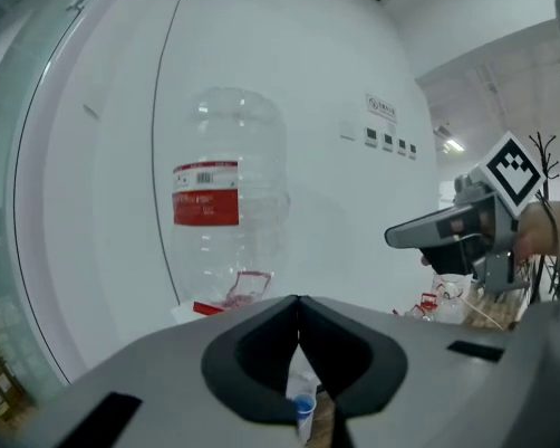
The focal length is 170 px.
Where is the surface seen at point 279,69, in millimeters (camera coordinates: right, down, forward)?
(-12, -653, 556)

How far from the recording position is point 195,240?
26.9cm

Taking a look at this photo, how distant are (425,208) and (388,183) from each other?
1.518 ft

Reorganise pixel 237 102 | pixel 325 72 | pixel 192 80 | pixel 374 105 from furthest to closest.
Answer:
1. pixel 374 105
2. pixel 325 72
3. pixel 192 80
4. pixel 237 102

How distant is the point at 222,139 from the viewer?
24.3 centimetres

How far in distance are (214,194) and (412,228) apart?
10.28 inches

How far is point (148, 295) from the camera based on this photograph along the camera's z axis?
1.597ft

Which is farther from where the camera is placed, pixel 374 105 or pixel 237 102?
pixel 374 105

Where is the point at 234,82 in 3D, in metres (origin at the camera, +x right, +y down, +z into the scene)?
(-0.180, -0.535, 0.512)

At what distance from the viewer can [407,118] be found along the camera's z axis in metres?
0.82

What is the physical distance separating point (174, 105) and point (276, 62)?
0.46 meters

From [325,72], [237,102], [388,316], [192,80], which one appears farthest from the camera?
[325,72]

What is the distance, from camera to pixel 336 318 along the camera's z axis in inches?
2.96

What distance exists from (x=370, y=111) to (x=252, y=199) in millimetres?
891

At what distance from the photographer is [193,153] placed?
0.811 feet

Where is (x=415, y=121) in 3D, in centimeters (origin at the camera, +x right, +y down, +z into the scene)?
(95.3, -72.3, 85.6)

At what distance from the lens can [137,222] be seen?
46.4 centimetres

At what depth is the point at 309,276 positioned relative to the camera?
68.0 cm

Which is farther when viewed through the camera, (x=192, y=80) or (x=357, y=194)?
(x=357, y=194)

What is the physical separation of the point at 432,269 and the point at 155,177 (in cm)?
179.8

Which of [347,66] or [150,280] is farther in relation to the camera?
[347,66]

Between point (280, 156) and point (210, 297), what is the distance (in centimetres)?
50.9

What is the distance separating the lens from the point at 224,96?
0.780 ft
